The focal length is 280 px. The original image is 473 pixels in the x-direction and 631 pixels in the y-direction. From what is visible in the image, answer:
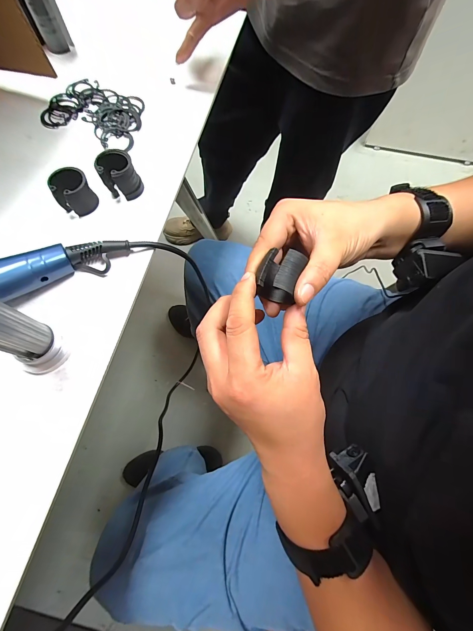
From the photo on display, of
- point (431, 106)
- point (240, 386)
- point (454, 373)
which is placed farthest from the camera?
point (431, 106)

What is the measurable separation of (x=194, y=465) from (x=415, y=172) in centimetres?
155.2

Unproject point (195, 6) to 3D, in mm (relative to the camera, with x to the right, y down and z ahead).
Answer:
(-45, -340, 305)

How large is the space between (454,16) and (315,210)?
1168 mm

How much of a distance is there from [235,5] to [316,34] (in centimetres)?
14.2

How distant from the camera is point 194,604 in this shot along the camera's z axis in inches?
13.19

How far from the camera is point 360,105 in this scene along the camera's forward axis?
1.519ft

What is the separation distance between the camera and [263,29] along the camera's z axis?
443 mm

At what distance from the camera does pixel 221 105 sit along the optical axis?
23.92 inches

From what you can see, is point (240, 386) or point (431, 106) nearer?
point (240, 386)

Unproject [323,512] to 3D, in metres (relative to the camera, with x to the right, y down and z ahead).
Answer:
(0.064, 0.146, 0.206)

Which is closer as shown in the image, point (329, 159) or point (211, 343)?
point (211, 343)

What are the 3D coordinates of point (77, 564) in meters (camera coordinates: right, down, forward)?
(-0.446, 0.696, 0.776)

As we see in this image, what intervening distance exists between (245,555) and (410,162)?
162.3 centimetres

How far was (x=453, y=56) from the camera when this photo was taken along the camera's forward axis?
36.59 inches

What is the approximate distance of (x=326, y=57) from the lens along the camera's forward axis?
15.23 inches

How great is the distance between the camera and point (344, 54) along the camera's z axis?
1.221ft

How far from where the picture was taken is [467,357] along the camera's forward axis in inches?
7.79

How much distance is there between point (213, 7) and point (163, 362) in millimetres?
869

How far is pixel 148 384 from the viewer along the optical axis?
36.62 inches

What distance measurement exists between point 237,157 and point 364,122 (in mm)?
343

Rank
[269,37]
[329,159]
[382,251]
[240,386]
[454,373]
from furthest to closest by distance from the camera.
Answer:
[329,159], [269,37], [382,251], [454,373], [240,386]

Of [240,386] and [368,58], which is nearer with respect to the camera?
[240,386]
